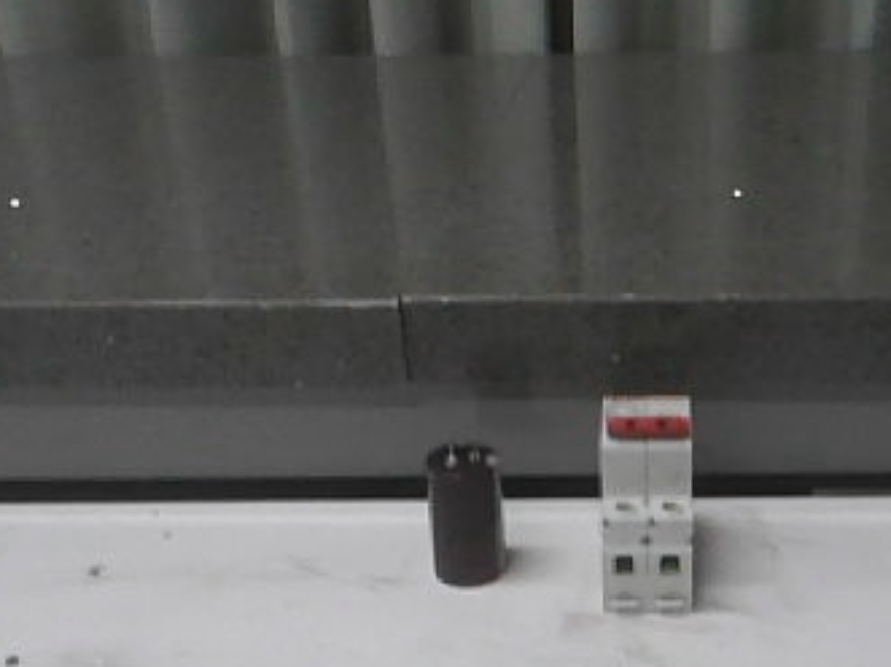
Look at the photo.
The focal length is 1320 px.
Operator: What gripper opening do I need for the breaker?
Robot: 3.4 centimeters
Operator: In the real world, how long is the breaker?
Robot: 8.2 centimeters
Operator: From where this photo was taken, how far away is the breaker?
Robot: 49.8 centimeters
